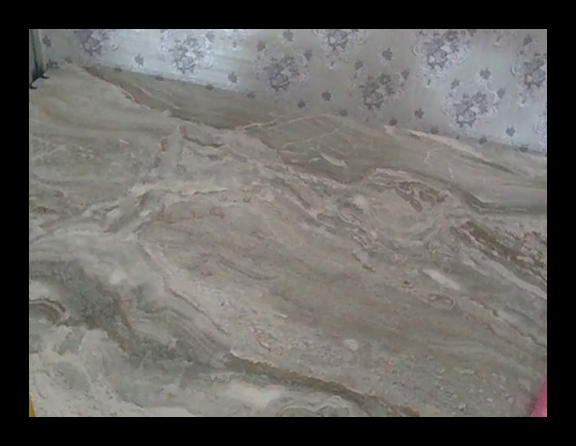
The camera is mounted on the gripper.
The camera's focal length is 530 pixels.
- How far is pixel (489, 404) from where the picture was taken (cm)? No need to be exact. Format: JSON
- {"value_cm": 36}
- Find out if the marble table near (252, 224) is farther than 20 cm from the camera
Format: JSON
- {"value": true}
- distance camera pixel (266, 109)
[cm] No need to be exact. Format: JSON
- {"value_cm": 62}
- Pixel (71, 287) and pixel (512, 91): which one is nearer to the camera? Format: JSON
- {"value": "pixel (71, 287)"}
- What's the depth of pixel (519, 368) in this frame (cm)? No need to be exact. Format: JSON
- {"value_cm": 38}
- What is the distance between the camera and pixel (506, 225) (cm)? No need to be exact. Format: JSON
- {"value_cm": 52}
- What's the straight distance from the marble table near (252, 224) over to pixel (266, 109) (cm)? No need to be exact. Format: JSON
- {"value_cm": 21}
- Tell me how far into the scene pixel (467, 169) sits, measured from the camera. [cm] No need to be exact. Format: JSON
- {"value_cm": 59}
